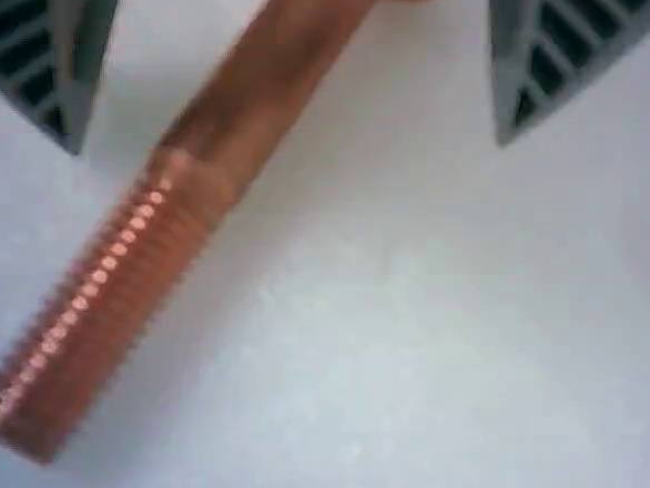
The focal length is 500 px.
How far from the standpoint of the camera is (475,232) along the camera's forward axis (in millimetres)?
132

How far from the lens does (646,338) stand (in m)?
0.150

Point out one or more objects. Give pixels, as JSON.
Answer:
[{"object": "copper bolt", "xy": [166, 219]}]

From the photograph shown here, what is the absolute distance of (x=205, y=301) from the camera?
135mm

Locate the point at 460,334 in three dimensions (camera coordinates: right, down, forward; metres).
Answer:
(0.039, 0.026, 0.144)

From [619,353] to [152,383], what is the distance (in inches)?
5.49

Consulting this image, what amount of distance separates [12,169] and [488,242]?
0.118m

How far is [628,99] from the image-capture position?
0.403 ft

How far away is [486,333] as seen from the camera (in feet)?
0.473

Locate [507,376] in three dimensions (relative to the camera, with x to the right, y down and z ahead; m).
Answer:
(0.055, 0.040, 0.152)

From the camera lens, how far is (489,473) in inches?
6.79

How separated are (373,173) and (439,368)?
0.208 ft

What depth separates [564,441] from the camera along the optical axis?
0.167m

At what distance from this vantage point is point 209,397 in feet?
0.497

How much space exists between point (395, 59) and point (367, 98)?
12 millimetres

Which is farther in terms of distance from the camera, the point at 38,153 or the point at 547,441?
the point at 547,441

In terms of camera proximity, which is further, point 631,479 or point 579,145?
point 631,479
